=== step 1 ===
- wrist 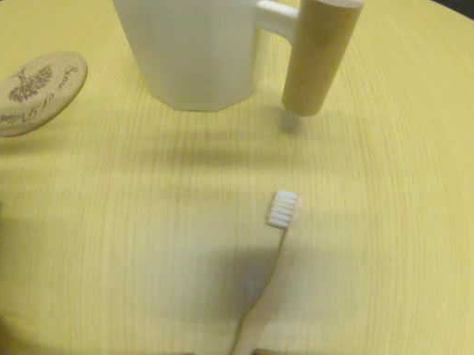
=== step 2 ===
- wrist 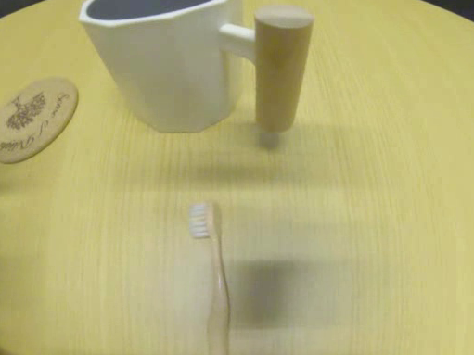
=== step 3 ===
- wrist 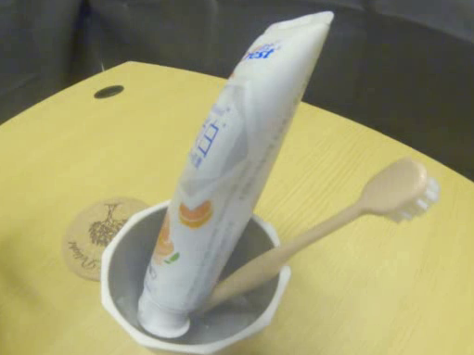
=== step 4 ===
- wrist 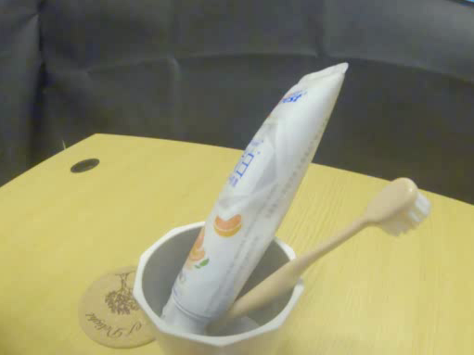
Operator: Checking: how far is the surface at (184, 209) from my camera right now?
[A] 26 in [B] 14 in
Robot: B
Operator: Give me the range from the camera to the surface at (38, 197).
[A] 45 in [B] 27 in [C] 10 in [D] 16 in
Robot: D
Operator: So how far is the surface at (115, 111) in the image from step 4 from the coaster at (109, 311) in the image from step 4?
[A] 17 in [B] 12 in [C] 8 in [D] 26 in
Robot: D
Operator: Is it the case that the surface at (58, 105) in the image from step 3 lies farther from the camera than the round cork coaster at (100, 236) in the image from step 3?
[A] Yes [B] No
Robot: A
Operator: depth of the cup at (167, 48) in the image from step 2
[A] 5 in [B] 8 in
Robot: A
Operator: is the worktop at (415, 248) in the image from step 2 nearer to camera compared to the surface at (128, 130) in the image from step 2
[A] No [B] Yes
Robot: B
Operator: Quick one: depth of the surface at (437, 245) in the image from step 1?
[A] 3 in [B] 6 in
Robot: B
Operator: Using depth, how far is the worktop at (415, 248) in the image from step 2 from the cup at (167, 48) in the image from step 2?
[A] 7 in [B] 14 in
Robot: A
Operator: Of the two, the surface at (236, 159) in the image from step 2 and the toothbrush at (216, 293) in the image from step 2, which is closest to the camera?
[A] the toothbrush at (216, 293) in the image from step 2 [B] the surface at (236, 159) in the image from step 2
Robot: A
